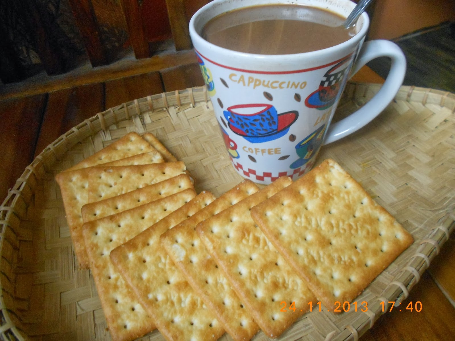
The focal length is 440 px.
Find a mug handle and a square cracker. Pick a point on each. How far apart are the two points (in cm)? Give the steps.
Mug handle: at (381, 94), depth ≈ 23.7 cm
Square cracker: at (332, 233), depth ≈ 20.9 cm
Difference in the image plane ≈ 7.8 cm
Depth difference = 23.7 − 20.9 = 2.8 cm
Straight-line distance = √(difference in the image plane² + depth difference²) = √(7.8² + 2.8²) = 8.3 cm
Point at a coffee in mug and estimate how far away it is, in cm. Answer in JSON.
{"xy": [276, 29], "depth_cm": 20.8}
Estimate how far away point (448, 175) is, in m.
0.248
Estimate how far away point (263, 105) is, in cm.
19.7
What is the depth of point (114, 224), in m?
0.222
